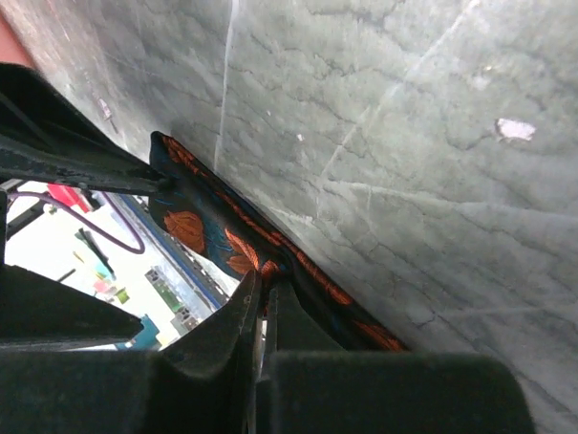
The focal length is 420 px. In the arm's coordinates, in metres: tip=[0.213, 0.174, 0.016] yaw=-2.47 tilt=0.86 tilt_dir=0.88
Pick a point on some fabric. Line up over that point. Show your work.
Fabric: pixel (204, 215)
Spot straight below the gripper: (287, 264)
Error right in the picture ≈ -0.030 m
Error up in the picture ≈ 0.010 m
Picture right, in the arm's axes = (cos(yaw), sin(yaw)) = (cos(-2.47), sin(-2.47)) = (-0.783, -0.622)
Picture up, in the arm's axes = (-sin(yaw), cos(yaw)) = (0.622, -0.783)
Move = error right × picture right + error up × picture up = -0.030 × (-0.783, -0.622) + 0.010 × (0.622, -0.783) = (0.030, 0.011) m
Target = tip + move = (0.213, 0.174) + (0.030, 0.011) = (0.243, 0.185) m
Length of the move = √(0.030² + 0.011²) = 0.032 m
Already lined up (within 0.02 m)? 0.032 ≥ 0.02, so no
